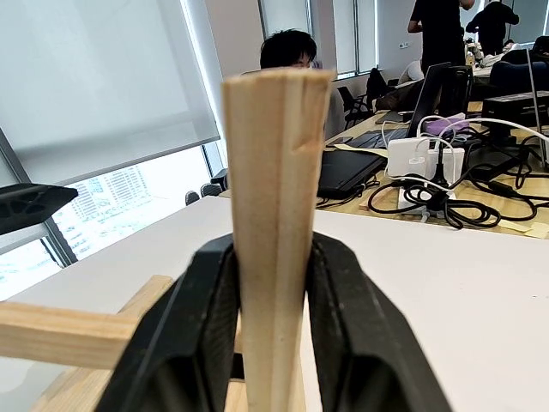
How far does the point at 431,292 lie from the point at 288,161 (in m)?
0.312

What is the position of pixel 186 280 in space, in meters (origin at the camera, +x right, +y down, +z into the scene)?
(-0.023, 0.015, 0.068)

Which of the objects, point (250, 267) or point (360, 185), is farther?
point (360, 185)

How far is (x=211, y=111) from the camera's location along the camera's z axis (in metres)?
1.846

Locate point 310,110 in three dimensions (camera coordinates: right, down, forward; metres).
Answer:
(0.009, -0.027, 0.064)

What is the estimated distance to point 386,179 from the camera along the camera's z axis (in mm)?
653

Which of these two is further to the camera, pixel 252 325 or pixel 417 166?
pixel 417 166

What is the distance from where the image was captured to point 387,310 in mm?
60

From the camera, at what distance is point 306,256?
0.081m

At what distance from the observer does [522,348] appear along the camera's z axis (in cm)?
22.8

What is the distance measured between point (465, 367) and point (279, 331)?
8.95 inches

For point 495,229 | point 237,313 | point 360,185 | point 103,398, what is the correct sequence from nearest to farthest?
1. point 103,398
2. point 237,313
3. point 495,229
4. point 360,185

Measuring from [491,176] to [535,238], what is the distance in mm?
239

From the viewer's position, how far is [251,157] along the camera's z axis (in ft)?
0.223

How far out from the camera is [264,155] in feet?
0.221

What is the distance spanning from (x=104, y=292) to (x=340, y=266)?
0.470m

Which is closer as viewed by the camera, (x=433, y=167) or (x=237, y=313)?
(x=237, y=313)

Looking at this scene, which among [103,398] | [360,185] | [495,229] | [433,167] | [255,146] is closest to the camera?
[103,398]

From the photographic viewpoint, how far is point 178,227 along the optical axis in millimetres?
601

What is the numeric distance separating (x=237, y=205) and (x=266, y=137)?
21 millimetres

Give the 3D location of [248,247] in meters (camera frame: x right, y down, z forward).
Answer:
(-0.008, 0.008, 0.078)

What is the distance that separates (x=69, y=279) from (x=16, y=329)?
0.422 meters

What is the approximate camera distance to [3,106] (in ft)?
3.479
